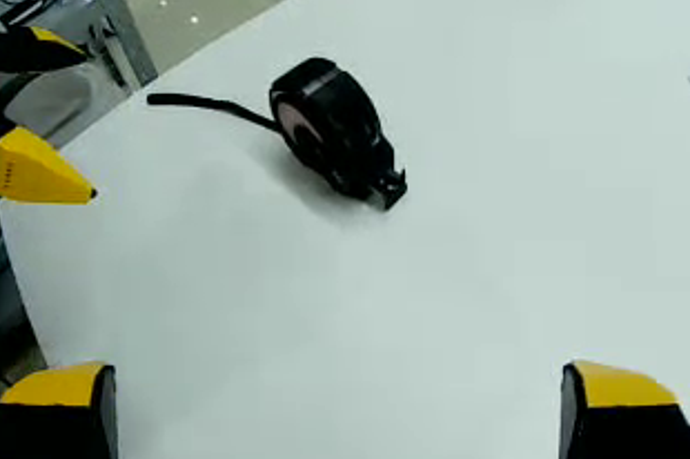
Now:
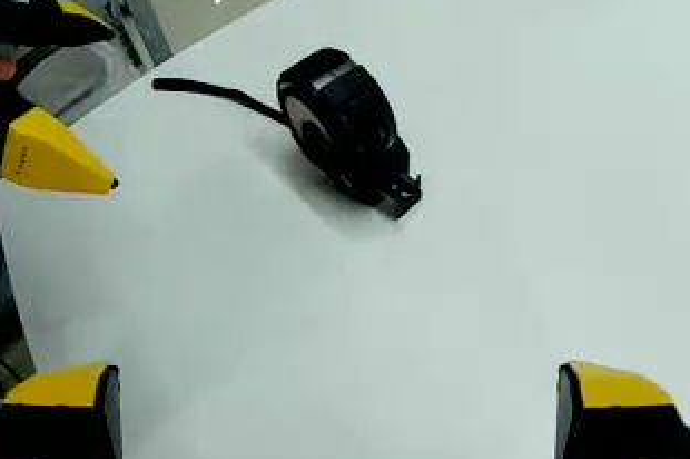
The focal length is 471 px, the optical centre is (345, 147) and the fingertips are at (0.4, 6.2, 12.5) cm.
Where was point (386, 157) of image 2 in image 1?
[372, 152]
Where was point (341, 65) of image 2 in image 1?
[328, 72]
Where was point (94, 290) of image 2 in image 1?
[90, 296]
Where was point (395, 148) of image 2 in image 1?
[380, 144]
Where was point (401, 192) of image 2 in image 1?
[388, 185]
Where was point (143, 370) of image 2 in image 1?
[141, 374]
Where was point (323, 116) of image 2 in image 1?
[314, 119]
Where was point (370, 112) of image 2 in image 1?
[356, 111]
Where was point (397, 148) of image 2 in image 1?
[382, 144]
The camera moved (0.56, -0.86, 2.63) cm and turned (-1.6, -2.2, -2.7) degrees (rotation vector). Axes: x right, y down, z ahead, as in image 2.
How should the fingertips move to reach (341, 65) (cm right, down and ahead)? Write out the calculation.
Match in image 1: (328, 72)
Lens distortion: small
Without the rotation = (328, 72) rotated by (1.6, 2.2, 2.7) degrees = (350, 58)
Disparity in x = 350 − 341 = 9 px, too small to triangulate
Estimated depth ≈ 28.1 cm
Right of the camera = (x − centre x) × depth ÷ focal length = (341 − 345) × 28.1 ÷ 471 = -0.2 cm
Down from the camera = (y − centre y) × depth ÷ focal length = (65 − 147) × 28.1 ÷ 471 = -4.9 cm
Offset = (right, down, depth) − fingertips = (-0.2, -4.9, 28.1) − (0.4, 6.2, 12.5) = (-0.6, -11.1, 15.6) cm
If I closed now, would that point be between the fingertips? no
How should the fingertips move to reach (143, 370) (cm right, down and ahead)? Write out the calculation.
Match in image 1: (141, 374)
Lens distortion: too large to triangulate
Estimated depth ≈ 24.9 cm
Right of the camera ≈ -12.5 cm
Down from the camera ≈ 13.8 cm
Offset = (right, down, depth) − fingertips = (-12.5, 13.8, 24.9) − (0.4, 6.2, 12.5) = (-12.9, 7.6, 12.4) cm
If I closed now, would that point be between the fingertips? no
